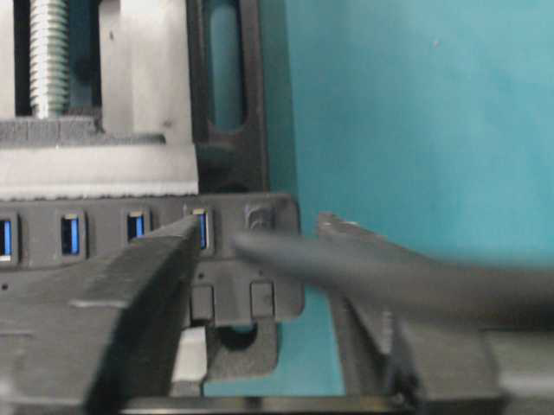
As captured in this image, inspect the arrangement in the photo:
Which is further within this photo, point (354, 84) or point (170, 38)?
point (354, 84)

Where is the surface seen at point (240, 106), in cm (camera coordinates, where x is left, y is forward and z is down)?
(1.5, 24.9, -4.8)

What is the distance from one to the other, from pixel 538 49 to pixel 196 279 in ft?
0.665

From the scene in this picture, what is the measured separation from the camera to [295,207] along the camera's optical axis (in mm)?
195

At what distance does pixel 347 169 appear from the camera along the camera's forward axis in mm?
254

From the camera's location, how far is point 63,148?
0.185 metres

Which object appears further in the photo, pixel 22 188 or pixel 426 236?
pixel 426 236

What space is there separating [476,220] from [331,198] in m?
0.069

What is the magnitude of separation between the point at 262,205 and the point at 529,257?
0.144 m

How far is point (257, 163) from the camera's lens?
0.780ft

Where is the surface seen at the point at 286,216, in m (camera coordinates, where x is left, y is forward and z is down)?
(-0.005, 0.193, 0.001)

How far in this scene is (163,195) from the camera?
0.619 ft

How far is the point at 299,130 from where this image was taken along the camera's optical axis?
25.2 centimetres

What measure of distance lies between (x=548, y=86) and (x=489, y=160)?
4.8 centimetres

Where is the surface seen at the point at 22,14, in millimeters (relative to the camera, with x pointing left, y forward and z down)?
(97, 217, -78)

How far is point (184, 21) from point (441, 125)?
4.93 inches

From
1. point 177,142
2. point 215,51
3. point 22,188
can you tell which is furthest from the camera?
point 215,51

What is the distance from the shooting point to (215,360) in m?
0.226

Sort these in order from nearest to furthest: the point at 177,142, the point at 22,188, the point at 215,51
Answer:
1. the point at 22,188
2. the point at 177,142
3. the point at 215,51

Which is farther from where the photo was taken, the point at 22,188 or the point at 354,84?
the point at 354,84

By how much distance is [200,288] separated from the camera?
0.613ft

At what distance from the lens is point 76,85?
23.4cm

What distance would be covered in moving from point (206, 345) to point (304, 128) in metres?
0.111
